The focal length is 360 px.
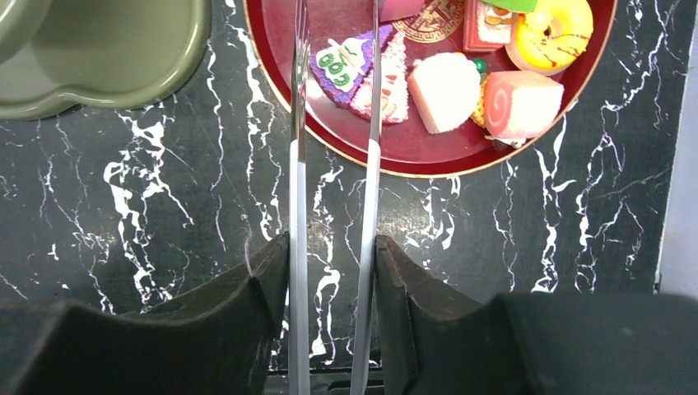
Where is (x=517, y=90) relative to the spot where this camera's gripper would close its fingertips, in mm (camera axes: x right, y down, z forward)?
(128, -96, 104)

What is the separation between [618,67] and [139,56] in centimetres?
42.8

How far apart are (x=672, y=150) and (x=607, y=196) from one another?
7.3 cm

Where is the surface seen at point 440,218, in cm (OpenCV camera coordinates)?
(8.8, 1.7, 34.4)

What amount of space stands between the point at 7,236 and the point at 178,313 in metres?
0.39

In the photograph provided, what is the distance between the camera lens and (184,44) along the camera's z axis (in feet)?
0.96

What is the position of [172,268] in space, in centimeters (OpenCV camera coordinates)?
(-17.1, 6.5, 34.2)

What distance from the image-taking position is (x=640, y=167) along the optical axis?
343mm

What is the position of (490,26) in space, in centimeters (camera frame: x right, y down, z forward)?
(11.0, -13.7, 27.8)

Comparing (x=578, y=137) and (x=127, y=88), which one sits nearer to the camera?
(x=127, y=88)

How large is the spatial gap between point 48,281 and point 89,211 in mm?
83

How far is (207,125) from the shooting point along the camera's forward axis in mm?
319

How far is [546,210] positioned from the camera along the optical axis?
0.35m

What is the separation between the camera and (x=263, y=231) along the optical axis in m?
0.34

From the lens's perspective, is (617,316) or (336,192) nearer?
(617,316)

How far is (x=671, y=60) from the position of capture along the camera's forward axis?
1.066 feet

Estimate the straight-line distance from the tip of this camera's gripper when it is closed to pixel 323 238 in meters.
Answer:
0.20

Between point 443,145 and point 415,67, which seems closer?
point 415,67

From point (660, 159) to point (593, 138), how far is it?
72 millimetres

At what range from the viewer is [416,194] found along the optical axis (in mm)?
339

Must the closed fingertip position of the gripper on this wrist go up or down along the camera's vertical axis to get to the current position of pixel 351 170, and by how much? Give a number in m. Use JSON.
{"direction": "up", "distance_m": 0.046}

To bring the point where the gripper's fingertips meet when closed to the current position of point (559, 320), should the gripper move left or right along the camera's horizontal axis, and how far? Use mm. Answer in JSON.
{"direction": "right", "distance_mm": 27}

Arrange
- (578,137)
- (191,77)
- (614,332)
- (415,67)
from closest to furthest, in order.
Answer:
(614,332) → (415,67) → (191,77) → (578,137)

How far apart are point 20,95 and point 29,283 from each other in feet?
0.58

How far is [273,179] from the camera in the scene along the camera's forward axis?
33.1 cm

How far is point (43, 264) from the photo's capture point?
336 mm

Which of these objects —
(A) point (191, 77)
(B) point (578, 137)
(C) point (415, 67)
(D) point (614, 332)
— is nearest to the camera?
(D) point (614, 332)
